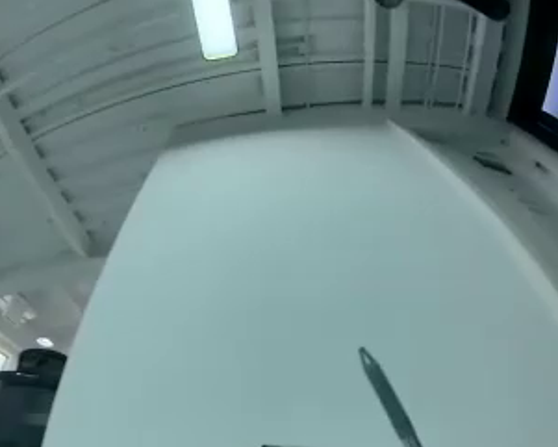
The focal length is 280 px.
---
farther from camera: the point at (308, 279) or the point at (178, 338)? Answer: The point at (308, 279)
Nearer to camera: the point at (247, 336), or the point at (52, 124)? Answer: The point at (247, 336)
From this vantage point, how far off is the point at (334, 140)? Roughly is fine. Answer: Around 63 in
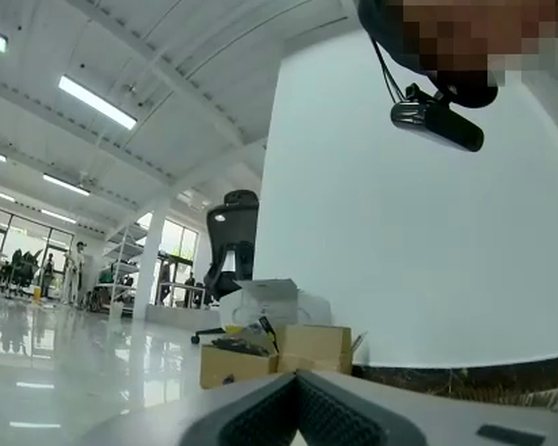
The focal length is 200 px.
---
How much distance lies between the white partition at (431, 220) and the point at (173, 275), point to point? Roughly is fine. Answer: Around 217 in
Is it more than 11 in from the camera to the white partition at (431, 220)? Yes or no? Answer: Yes
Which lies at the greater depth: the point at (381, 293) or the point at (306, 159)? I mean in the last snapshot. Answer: The point at (306, 159)
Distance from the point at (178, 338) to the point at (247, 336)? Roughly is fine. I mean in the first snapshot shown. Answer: Around 7 in
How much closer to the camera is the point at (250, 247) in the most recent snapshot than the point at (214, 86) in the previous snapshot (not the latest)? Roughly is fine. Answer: 19 in
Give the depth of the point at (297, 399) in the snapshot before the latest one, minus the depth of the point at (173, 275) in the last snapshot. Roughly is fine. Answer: -172 in
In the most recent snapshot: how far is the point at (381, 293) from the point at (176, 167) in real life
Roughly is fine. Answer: Around 173 in
